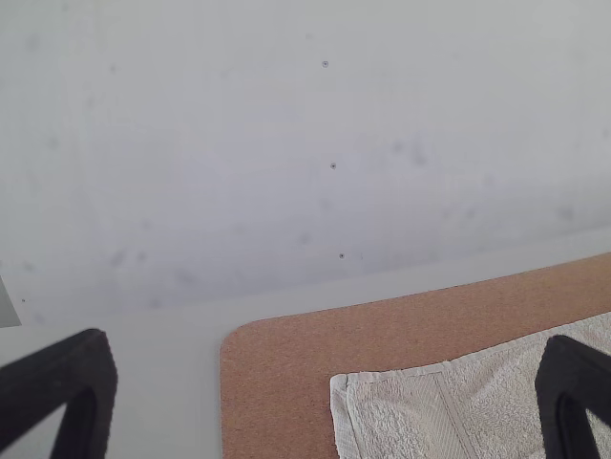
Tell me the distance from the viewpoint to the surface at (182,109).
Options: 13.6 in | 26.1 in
26.1 in
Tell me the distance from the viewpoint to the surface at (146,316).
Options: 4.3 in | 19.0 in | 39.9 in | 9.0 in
19.0 in
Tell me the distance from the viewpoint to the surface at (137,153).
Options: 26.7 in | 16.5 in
26.7 in
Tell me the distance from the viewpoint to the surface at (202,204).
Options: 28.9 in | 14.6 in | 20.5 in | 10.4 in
28.9 in
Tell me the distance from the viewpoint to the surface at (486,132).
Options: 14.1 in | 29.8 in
29.8 in
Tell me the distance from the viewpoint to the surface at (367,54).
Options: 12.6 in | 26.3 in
26.3 in
